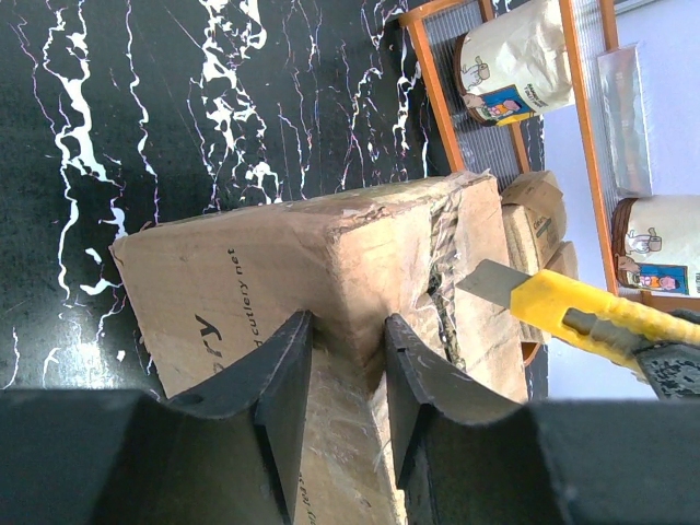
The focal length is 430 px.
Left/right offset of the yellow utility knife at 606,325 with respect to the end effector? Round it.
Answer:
right by 8 cm
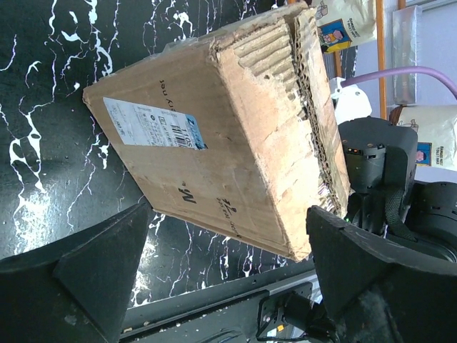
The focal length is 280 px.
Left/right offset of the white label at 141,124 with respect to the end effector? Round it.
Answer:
left by 7 cm
